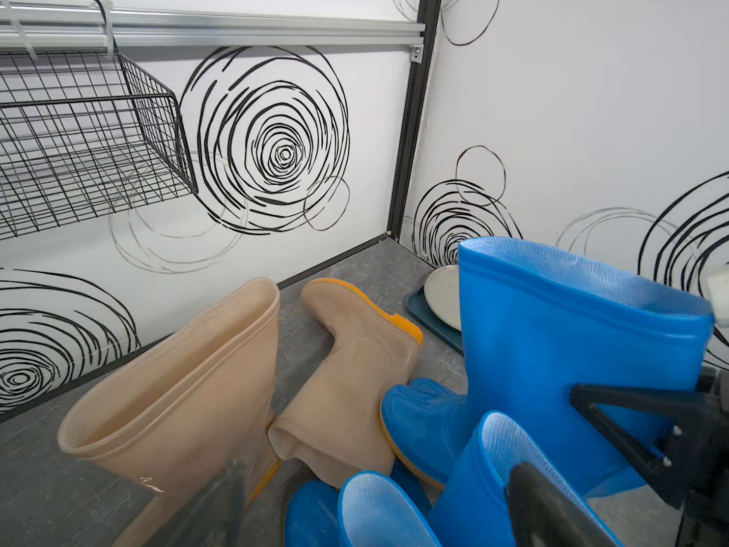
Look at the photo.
Can you tell how far the standing tan boot at column 175, row 394 is from the camera?
Answer:
9.1 inches
Can you tell how far the spot at column 652, row 8 is from the camera?
Answer:
16.6 inches
Can you tell how far the spot at column 578, row 229 is from the camera?
Answer:
22.8 inches
